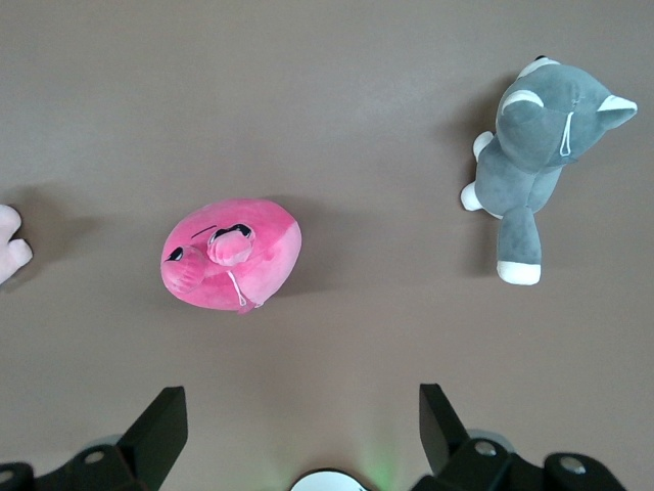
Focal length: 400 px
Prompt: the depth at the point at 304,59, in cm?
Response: 54.1 cm

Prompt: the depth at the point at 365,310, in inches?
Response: 24.8 in

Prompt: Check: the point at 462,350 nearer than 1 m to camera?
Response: yes

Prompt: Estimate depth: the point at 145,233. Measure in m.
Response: 0.605 m

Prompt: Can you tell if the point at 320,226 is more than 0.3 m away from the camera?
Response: yes

